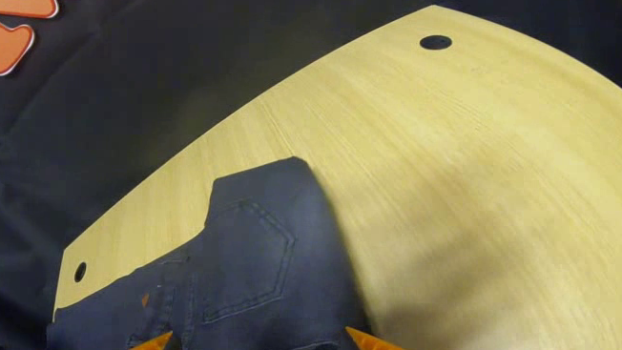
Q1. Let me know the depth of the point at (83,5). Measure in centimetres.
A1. About 29.8 centimetres.

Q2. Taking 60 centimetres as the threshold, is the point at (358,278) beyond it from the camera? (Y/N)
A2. N.

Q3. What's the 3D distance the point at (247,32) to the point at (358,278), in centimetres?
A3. About 43.6 centimetres.

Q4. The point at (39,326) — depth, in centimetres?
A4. About 64.4 centimetres.

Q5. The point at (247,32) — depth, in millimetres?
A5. About 445 millimetres.

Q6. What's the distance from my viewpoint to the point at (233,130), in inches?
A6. About 20.9 inches.

